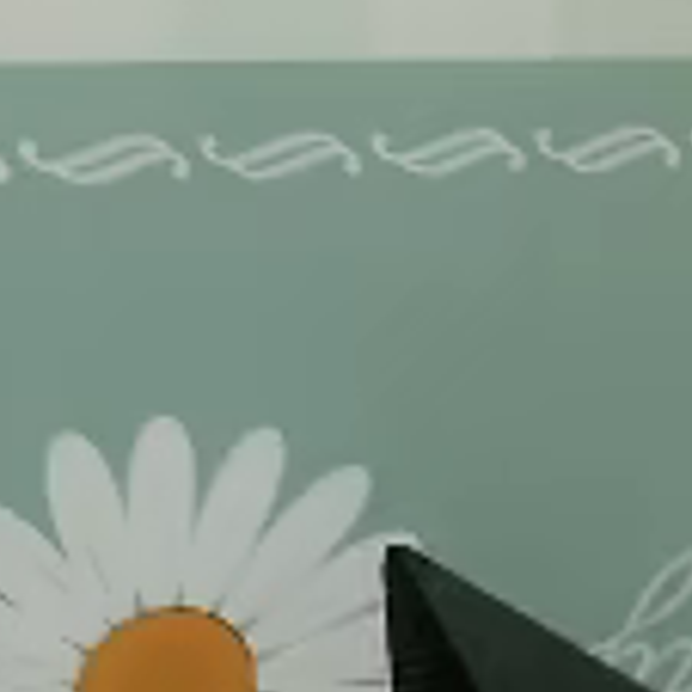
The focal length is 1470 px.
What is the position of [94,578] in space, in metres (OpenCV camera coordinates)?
(-0.051, 0.047, 0.295)

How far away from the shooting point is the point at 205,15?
0.282m

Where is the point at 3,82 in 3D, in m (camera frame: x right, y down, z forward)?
(-0.064, -0.050, 0.272)

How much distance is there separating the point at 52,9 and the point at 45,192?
0.113 ft

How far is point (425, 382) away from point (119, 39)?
94 millimetres

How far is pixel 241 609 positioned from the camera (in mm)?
306

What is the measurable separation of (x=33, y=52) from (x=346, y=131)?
0.208 ft

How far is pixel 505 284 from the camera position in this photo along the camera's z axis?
1.022ft

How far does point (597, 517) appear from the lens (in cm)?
32.9

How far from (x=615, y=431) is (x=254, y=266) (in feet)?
0.296

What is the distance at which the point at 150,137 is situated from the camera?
28.3 centimetres

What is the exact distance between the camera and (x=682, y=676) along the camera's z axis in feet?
1.128

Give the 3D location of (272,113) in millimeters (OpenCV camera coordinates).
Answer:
(-14, -46, 289)

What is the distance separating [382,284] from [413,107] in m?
0.036

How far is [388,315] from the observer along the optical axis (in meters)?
0.305

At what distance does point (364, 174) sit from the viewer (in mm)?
297

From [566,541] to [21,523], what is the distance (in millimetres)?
119

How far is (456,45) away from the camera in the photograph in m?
0.299
